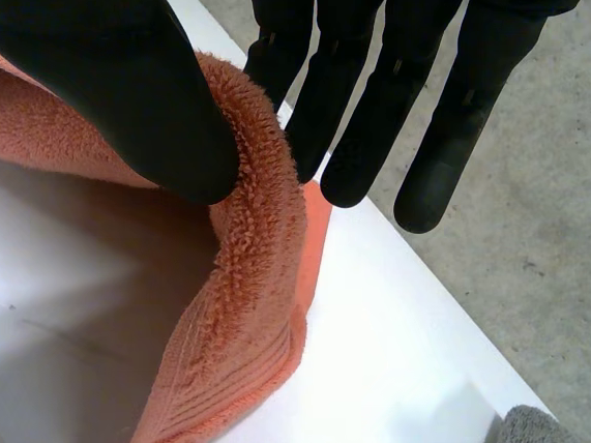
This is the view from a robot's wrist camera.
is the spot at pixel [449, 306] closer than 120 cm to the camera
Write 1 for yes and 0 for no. 1
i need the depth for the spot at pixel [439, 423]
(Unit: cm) From the lens, the spot at pixel [439, 423] is about 31.7 cm away.
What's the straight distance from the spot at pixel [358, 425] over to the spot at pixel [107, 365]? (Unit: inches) Straight-line distance, the spot at pixel [358, 425] to the spot at pixel [107, 365]: 6.3 in.
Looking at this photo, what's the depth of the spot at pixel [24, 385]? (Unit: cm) From where the picture was taken, the spot at pixel [24, 385] is about 15.1 cm away.
